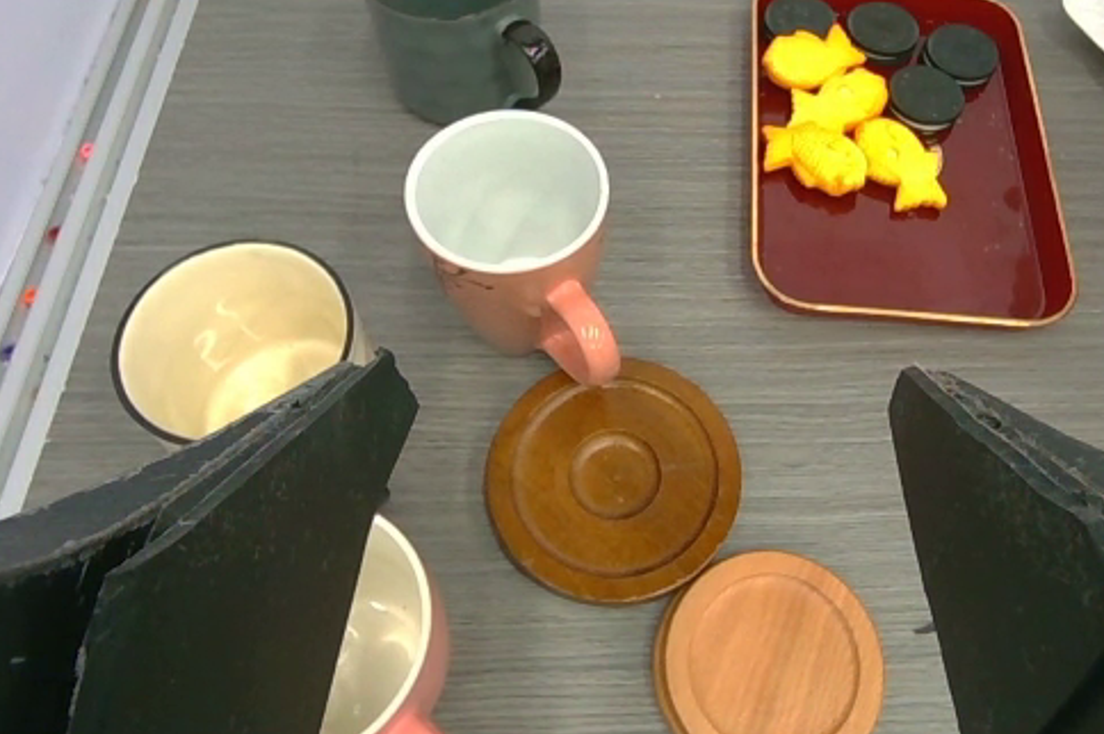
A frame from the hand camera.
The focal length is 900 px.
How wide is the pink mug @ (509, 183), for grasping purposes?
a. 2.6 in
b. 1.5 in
a. 2.6 in
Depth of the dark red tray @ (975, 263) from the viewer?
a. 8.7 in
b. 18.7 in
b. 18.7 in
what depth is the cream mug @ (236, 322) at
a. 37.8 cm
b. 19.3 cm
a. 37.8 cm
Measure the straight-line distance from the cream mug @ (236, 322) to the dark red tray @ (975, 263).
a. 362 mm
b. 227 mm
a. 362 mm
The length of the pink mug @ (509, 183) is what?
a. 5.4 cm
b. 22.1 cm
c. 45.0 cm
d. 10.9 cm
d. 10.9 cm
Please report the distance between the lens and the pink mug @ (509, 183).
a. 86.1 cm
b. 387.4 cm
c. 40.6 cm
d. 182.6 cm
c. 40.6 cm
